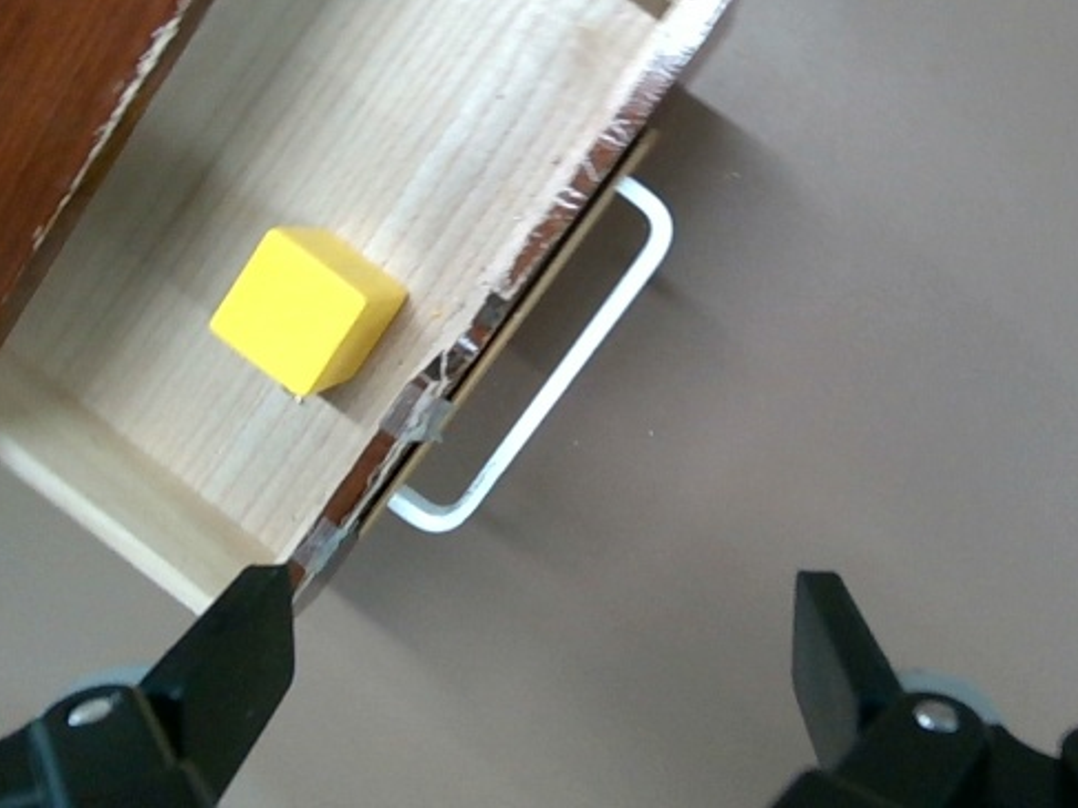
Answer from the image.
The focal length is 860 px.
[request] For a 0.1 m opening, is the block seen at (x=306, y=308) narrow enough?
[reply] Yep.
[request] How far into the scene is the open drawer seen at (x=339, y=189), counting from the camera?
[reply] About 37.8 cm.
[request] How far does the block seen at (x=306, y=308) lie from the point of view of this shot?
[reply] About 33.1 cm.
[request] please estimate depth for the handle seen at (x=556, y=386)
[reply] About 34.1 cm.
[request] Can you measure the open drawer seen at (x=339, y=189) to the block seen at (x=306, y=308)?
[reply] About 6.9 cm.
